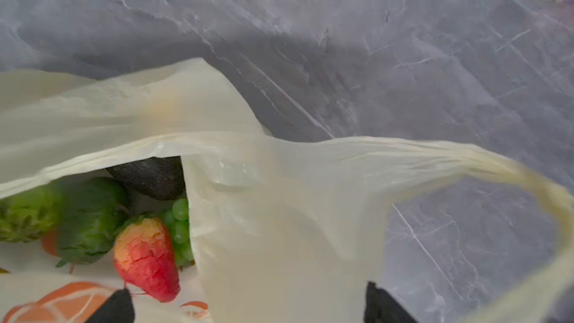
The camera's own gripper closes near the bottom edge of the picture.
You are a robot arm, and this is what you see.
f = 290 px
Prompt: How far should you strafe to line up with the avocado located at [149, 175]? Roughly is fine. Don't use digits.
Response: left eighty-five millimetres

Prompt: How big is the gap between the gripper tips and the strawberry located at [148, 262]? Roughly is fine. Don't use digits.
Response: one hundred sixty-one millimetres

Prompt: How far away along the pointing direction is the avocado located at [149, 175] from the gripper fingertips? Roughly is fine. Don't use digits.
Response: one hundred fifty-nine millimetres

